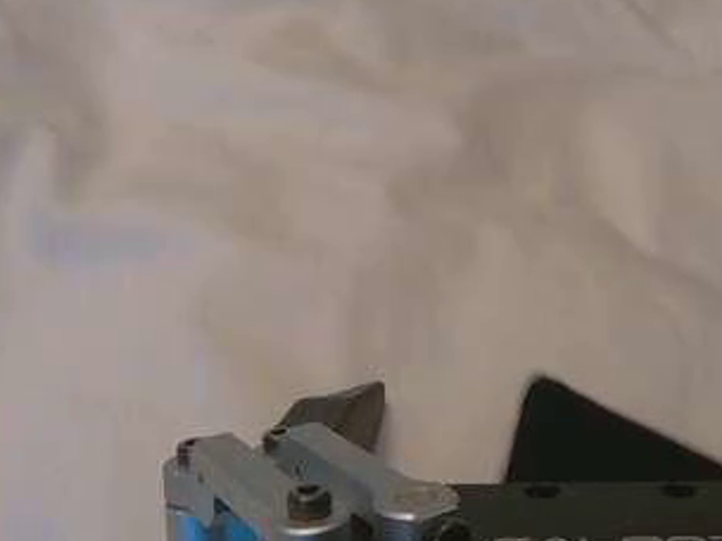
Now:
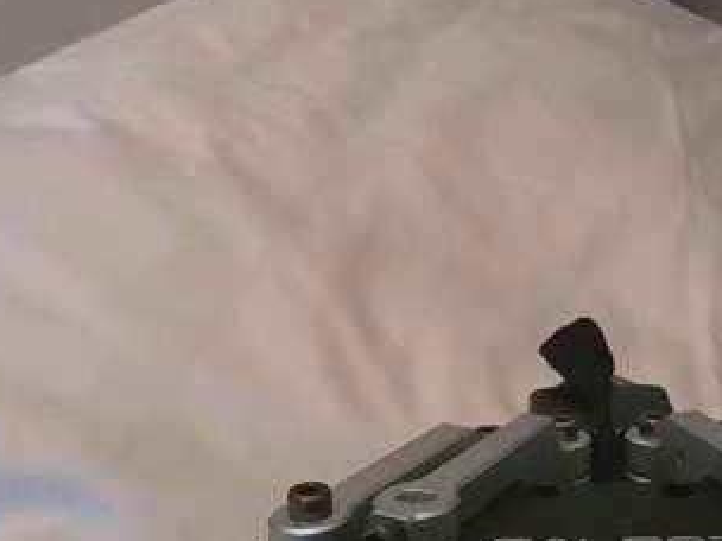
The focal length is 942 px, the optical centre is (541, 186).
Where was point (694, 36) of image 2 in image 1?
out of view
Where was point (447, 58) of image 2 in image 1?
out of view
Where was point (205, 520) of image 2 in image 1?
[409, 24]
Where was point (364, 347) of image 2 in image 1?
out of view
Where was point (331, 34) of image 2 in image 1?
out of view
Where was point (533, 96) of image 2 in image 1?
out of view
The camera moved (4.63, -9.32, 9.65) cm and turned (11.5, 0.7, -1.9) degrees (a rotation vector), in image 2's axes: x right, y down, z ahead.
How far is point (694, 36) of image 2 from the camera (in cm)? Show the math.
Same point in image 1: out of view, so can't triangulate
Estimated depth ≈ 120.4 cm
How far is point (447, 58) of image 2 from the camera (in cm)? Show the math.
Same point in image 1: out of view, so can't triangulate
Estimated depth ≈ 75.5 cm
